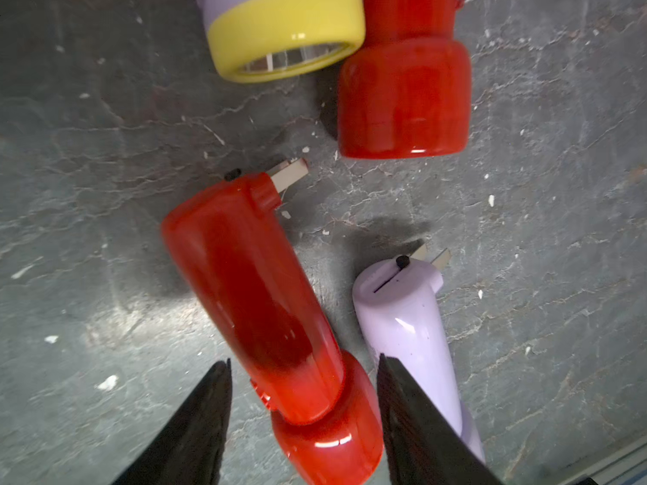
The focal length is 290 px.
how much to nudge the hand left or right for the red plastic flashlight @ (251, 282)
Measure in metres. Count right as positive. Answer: -0.016
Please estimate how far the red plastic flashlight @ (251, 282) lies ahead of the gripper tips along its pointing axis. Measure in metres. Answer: 0.006
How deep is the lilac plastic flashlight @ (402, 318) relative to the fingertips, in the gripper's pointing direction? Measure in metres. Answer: 0.025
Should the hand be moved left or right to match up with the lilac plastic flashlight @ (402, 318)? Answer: right
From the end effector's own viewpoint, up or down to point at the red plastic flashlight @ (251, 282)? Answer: up
